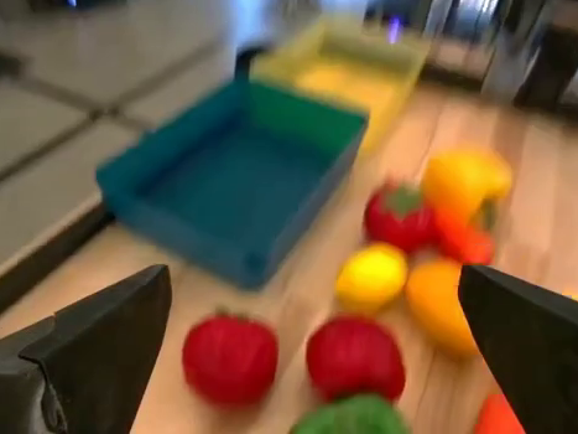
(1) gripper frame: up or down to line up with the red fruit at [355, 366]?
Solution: down
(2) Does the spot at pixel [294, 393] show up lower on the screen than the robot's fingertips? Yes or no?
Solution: Yes.
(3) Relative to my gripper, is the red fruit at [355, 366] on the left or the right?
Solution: right
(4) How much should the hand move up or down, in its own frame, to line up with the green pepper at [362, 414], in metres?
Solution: 0.122 down
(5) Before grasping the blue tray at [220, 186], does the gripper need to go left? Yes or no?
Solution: Yes.
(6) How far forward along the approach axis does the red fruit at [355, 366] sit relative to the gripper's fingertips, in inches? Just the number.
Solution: 4.4
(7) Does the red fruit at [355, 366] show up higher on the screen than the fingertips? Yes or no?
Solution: No.
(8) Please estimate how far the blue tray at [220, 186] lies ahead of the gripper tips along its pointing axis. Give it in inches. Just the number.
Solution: 13.6
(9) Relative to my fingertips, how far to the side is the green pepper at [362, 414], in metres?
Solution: 0.035 right
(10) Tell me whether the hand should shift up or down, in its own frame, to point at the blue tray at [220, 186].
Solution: down
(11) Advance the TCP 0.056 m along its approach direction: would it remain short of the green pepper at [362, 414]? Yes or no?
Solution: Yes.
